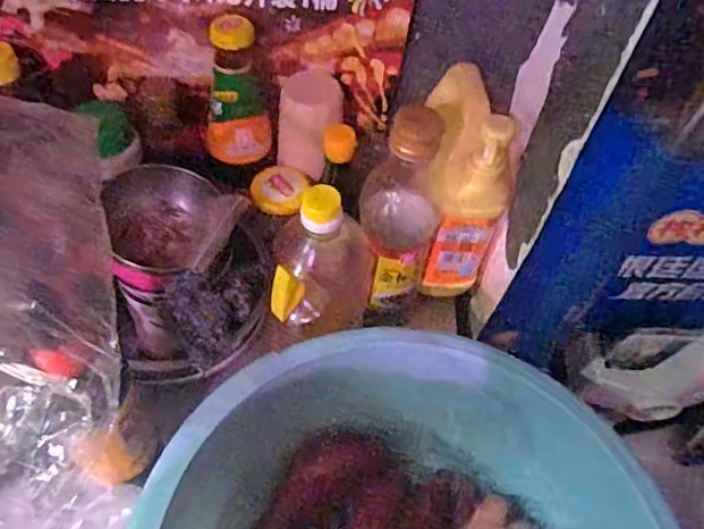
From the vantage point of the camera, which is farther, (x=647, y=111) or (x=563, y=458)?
(x=563, y=458)

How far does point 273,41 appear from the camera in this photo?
0.598 m

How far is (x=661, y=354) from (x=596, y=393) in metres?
0.088

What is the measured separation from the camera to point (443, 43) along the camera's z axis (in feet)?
1.987

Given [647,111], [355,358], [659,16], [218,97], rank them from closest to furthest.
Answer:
1. [659,16]
2. [647,111]
3. [355,358]
4. [218,97]

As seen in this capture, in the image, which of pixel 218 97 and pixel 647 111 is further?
pixel 218 97

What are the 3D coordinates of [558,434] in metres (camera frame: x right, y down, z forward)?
(0.165, 0.136, 0.522)

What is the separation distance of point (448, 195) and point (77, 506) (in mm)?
407

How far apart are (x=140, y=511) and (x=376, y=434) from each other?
0.711ft

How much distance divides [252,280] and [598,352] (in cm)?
36.1

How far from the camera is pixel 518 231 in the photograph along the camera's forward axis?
60.4cm

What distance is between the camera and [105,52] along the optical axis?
1.937ft

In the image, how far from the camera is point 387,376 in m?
0.540

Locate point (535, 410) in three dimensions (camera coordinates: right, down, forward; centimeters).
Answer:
(14.9, 11.9, 52.9)

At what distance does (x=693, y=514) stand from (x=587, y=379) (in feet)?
0.842

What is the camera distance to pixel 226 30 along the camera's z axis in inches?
21.63

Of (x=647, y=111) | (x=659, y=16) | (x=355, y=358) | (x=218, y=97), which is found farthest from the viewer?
(x=218, y=97)

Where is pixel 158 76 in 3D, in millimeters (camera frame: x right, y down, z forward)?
(-183, -177, 594)

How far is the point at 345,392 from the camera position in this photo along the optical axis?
0.539 metres

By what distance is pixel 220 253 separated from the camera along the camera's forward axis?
55.9cm

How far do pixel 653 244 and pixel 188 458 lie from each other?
1.405ft

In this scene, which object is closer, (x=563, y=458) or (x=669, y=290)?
(x=563, y=458)

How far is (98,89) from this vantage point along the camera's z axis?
612mm
